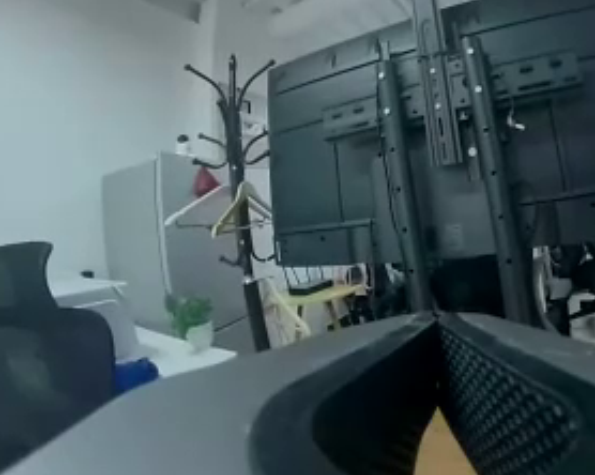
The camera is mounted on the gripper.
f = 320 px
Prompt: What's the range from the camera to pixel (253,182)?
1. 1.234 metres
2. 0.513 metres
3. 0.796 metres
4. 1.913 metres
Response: 1. 1.234 metres

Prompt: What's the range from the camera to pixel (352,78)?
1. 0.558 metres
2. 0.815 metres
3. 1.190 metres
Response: 2. 0.815 metres

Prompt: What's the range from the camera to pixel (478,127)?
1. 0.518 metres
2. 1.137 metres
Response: 1. 0.518 metres

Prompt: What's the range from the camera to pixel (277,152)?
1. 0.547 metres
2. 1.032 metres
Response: 2. 1.032 metres

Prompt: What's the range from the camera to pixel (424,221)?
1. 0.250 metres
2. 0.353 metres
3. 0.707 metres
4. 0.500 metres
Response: 3. 0.707 metres

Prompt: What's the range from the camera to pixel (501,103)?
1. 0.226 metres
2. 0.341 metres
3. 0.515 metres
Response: 3. 0.515 metres

